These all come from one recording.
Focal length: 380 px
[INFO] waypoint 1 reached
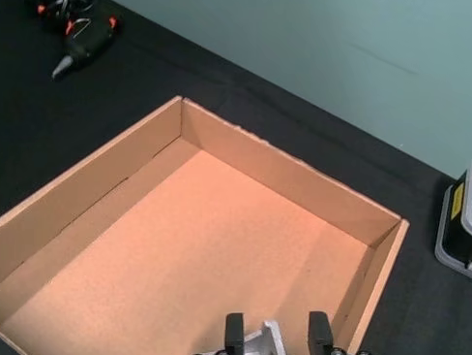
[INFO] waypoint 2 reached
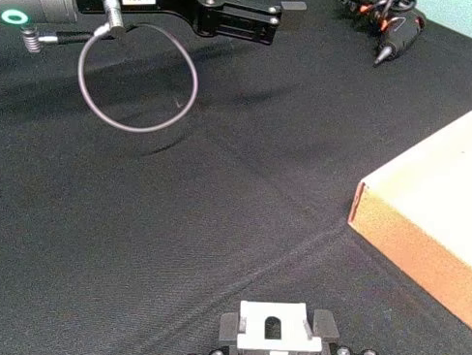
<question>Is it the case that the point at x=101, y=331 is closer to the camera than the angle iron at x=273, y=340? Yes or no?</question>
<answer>No</answer>
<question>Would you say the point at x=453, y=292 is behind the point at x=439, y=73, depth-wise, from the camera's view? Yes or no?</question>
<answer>No</answer>
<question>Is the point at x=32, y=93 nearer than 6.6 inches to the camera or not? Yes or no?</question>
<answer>No</answer>
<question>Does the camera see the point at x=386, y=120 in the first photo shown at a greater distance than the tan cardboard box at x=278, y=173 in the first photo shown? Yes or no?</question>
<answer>Yes</answer>
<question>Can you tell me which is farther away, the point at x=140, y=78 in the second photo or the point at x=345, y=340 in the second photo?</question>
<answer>The point at x=140, y=78 in the second photo</answer>
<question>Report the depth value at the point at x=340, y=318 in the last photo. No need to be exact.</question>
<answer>8 inches</answer>
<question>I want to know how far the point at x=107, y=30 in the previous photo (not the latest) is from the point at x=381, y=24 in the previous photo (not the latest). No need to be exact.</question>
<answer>16 inches</answer>
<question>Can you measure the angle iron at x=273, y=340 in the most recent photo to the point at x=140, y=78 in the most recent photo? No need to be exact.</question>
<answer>11 inches</answer>
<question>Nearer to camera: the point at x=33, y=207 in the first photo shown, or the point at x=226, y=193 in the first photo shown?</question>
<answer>The point at x=33, y=207 in the first photo shown</answer>
